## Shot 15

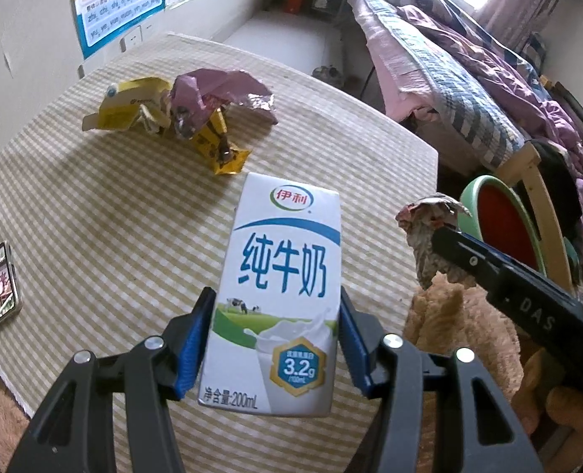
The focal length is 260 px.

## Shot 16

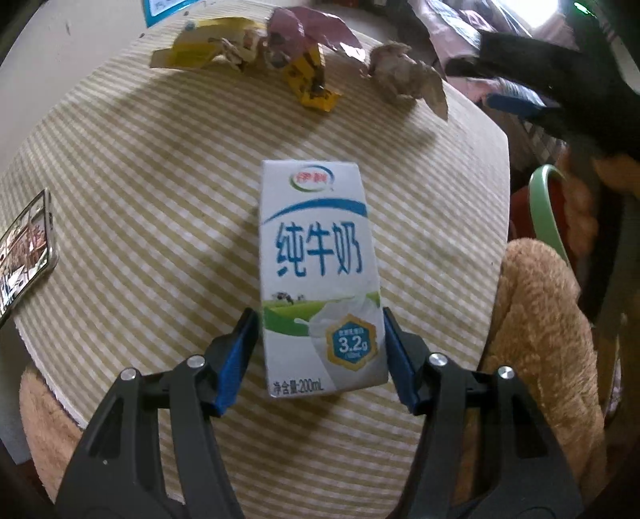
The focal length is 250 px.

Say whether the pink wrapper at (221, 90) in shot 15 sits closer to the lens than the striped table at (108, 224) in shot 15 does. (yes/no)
no
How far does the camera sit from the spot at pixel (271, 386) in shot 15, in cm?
8 cm
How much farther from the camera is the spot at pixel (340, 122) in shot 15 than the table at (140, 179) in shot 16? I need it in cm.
17 cm
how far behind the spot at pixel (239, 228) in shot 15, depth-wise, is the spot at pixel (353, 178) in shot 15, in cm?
16 cm
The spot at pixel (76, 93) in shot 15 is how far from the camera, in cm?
23 cm
